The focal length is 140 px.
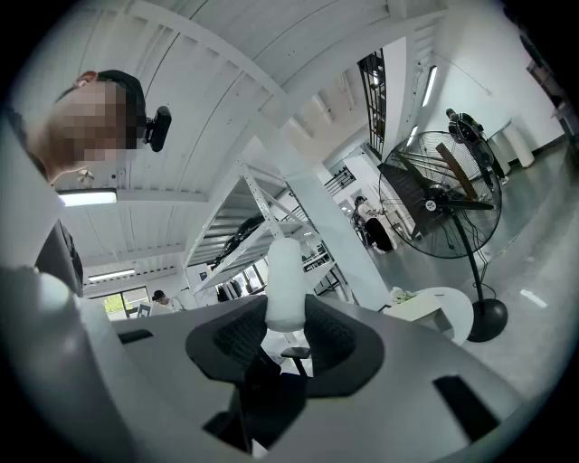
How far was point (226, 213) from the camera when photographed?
118.1cm

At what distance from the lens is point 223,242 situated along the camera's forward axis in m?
1.671

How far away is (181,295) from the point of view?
11.609 feet

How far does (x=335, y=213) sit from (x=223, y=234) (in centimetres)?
122.9

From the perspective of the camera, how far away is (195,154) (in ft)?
4.593

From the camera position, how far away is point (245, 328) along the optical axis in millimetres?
73

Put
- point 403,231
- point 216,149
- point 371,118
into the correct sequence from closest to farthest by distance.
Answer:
point 216,149, point 403,231, point 371,118

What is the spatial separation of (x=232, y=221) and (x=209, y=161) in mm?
1036

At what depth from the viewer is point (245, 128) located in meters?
1.472

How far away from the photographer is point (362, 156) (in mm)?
2481

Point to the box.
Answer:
(422, 307)

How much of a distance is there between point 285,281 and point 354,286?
1044 millimetres

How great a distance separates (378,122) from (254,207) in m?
4.575

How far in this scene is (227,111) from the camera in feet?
3.800

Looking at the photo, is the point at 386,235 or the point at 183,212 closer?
the point at 183,212

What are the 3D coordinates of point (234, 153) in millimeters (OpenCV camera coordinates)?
(-736, -1000, 1614)

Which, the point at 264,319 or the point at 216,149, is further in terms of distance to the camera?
the point at 216,149

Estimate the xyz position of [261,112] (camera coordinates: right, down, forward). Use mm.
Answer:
(-351, -1405, 1344)
